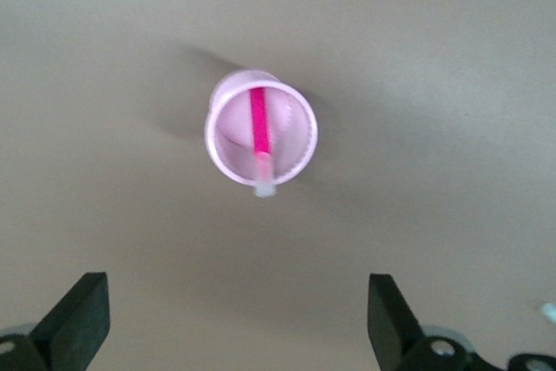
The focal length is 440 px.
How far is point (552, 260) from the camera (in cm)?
55.2
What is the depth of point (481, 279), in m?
0.55
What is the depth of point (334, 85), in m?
0.45
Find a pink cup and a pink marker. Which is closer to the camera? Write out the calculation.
Pink cup: at (295, 124), depth: about 42.5 cm
Pink marker: at (265, 187), depth: about 36.3 cm
Comparison: 36.3 < 42.5
Answer: pink marker
